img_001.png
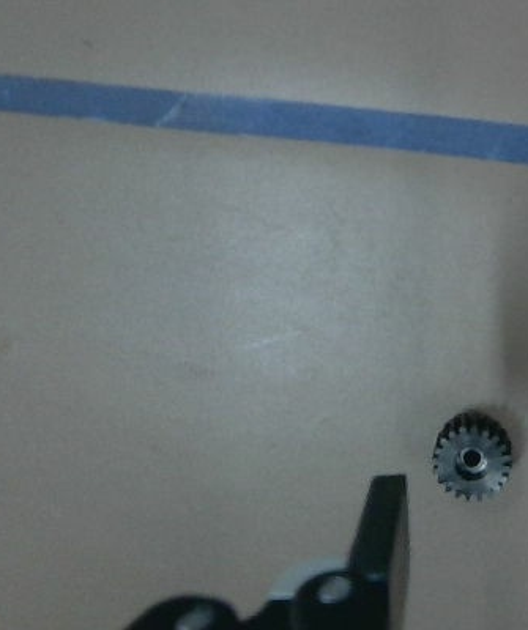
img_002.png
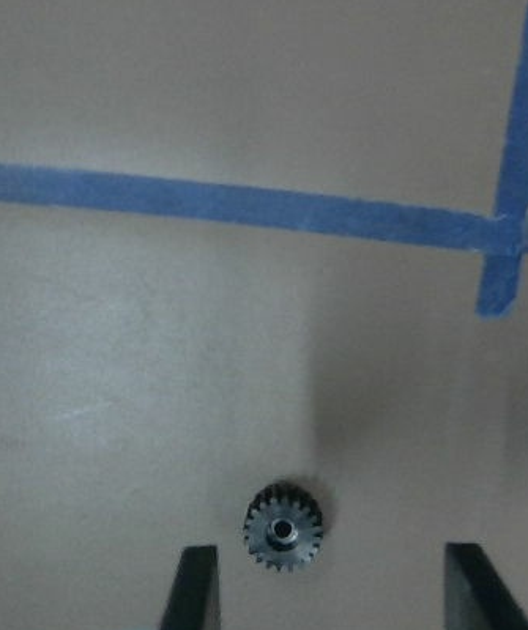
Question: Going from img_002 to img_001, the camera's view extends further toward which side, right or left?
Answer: Left

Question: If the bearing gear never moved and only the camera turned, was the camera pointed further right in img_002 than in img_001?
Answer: Yes

